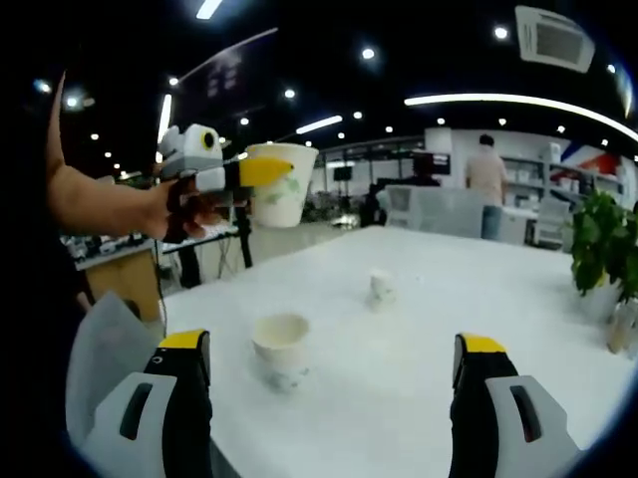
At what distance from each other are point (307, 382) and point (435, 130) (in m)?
5.735

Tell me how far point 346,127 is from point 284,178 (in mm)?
6314

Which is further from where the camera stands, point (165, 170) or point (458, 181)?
point (458, 181)

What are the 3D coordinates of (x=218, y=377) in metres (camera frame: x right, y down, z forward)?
(-0.173, 0.213, 0.247)

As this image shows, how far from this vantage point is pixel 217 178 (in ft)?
0.571

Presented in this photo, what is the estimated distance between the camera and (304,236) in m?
4.541

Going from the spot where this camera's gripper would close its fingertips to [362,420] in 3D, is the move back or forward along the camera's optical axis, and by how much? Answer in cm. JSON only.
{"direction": "forward", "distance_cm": 5.8}

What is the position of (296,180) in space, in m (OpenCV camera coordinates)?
(-0.031, -0.059, 0.195)

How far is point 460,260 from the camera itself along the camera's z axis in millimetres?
664

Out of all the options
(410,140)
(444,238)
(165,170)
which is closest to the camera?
(165,170)

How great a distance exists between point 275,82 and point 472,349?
384.3cm

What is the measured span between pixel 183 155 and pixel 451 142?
557.8 cm

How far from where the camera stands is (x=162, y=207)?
19.6 centimetres

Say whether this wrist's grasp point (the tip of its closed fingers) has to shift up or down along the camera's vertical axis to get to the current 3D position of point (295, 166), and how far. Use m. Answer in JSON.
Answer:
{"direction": "up", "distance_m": 0.126}

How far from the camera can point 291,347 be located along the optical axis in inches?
7.99

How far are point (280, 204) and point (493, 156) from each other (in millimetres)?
2481

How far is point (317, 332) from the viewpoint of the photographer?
1.233 feet

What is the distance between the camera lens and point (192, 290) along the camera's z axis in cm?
54.3

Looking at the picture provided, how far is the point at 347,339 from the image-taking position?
0.351 metres

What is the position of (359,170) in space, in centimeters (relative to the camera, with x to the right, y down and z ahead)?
(88.2, -207.7, 584.7)

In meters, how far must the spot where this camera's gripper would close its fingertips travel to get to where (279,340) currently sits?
0.153

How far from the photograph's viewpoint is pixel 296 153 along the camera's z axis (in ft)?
0.597

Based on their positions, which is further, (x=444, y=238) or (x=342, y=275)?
(x=444, y=238)

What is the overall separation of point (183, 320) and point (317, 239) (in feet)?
12.786

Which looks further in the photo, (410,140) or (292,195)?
(410,140)

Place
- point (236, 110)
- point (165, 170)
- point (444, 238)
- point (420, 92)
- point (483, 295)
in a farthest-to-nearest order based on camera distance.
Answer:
point (420, 92) → point (444, 238) → point (236, 110) → point (483, 295) → point (165, 170)

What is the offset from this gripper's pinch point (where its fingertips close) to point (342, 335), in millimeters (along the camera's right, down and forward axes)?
(14, 116, 236)
